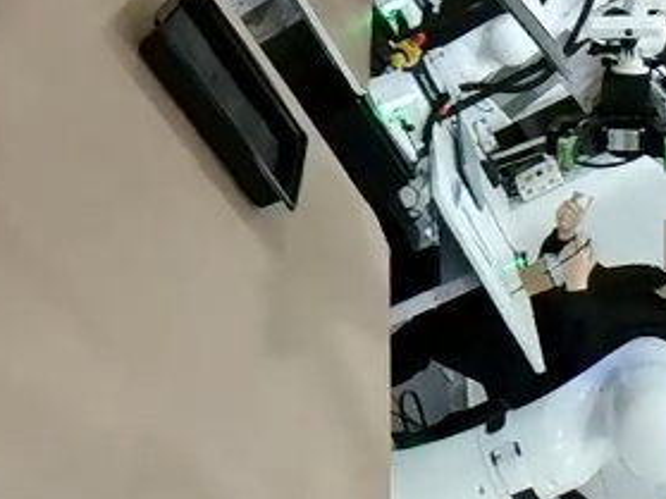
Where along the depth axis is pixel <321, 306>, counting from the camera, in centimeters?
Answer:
72.0 centimeters
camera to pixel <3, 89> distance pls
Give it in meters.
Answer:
0.451 meters
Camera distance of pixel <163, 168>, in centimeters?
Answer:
58.2 centimeters
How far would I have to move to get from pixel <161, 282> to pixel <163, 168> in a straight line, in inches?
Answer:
4.0 inches
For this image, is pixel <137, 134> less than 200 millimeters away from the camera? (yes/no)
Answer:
no
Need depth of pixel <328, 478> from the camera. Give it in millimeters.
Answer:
588 millimeters
